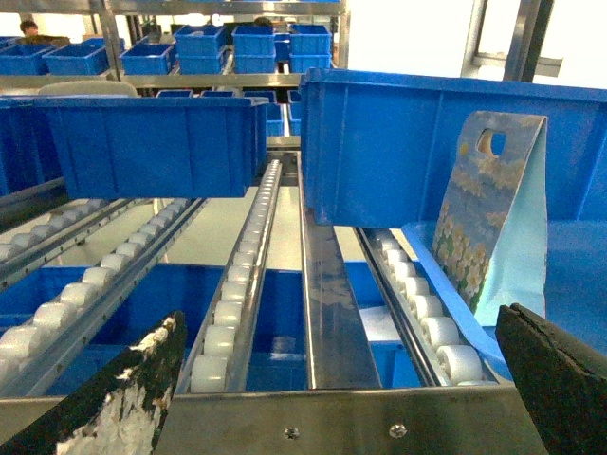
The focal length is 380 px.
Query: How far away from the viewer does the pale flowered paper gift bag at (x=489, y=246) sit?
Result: The estimated depth of the pale flowered paper gift bag at (x=489, y=246) from the camera is 27.0 centimeters.
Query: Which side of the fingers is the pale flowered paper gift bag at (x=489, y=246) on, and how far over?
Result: Taken left-right from the claw, the pale flowered paper gift bag at (x=489, y=246) is located 11.6 centimeters right.
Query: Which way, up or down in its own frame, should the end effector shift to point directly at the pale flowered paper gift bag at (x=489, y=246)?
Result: In the gripper's frame, pointing straight at the pale flowered paper gift bag at (x=489, y=246) requires the gripper to move down.
